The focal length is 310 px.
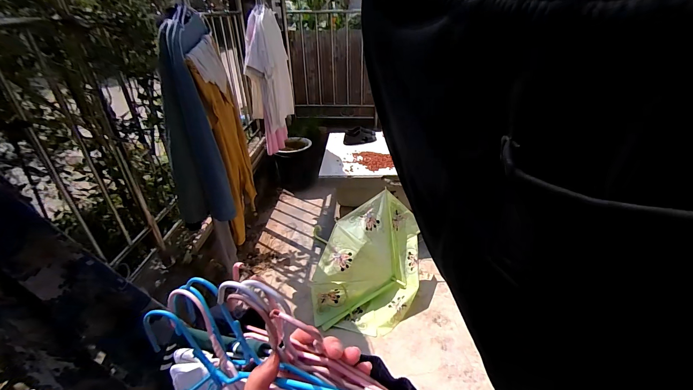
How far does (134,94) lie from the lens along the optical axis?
1.25 m

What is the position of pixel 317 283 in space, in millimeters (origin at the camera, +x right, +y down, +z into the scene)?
(-156, 472, 1644)

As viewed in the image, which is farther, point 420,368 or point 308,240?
point 308,240

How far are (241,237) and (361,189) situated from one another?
89.7cm

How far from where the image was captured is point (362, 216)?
5.672 feet

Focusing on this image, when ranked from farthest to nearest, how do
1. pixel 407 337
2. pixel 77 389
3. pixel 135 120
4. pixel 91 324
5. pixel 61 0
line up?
pixel 407 337 → pixel 135 120 → pixel 61 0 → pixel 77 389 → pixel 91 324

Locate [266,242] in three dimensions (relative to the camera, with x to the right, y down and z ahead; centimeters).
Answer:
(-58.1, 35.0, 224.0)

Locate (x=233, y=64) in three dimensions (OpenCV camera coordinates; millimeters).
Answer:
(-905, -1047, 2462)

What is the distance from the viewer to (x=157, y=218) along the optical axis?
155.6 cm

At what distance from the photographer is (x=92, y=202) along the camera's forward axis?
197.4 centimetres

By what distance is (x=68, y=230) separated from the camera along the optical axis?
71.17 inches

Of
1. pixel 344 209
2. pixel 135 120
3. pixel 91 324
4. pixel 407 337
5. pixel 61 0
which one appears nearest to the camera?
pixel 91 324

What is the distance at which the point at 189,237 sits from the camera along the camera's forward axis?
1.74 m

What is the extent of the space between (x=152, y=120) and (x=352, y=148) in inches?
51.74

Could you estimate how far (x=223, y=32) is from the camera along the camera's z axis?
2.22m

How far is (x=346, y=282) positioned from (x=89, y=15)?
1510 millimetres

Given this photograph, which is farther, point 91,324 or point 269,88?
point 269,88

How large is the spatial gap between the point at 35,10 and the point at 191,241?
115.1 centimetres

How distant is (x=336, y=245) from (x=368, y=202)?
31.1 centimetres

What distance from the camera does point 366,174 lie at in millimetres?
1963

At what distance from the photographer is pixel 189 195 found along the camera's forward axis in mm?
1125

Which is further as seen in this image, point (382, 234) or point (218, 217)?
point (382, 234)

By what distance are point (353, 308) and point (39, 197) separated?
1.97 meters
